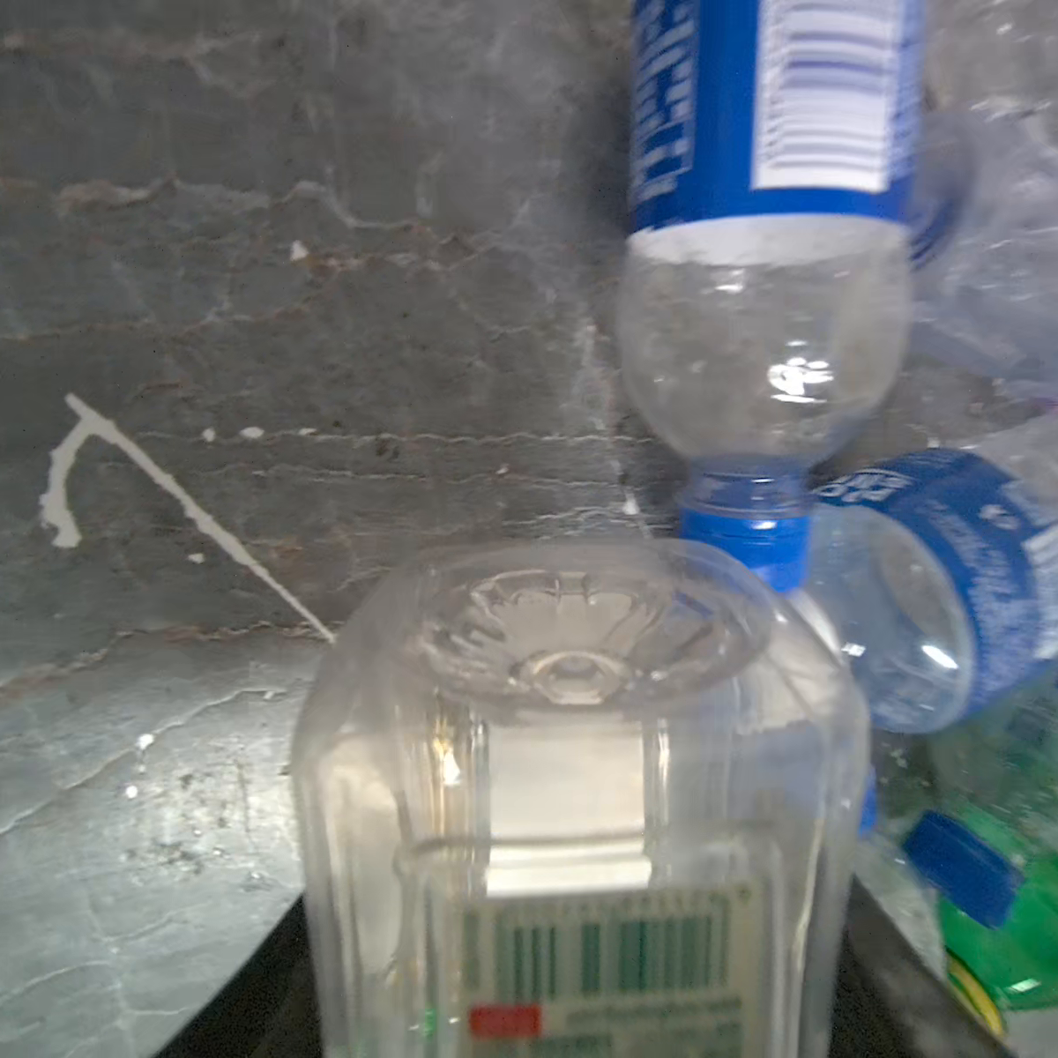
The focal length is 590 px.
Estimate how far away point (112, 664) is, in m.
0.112
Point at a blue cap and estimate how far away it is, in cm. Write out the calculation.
Location: (972, 875)
Endpoints: (943, 894), (985, 842)
Size in pixels = √((985 − 943)² + (894 − 842)²) = 67 px
True size ≈ 2.1 cm
Distance = focal length × true size / size in pixels = 590 × 2.1 / 67 = 18.5 cm
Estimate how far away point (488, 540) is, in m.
0.142
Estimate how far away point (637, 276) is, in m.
0.123
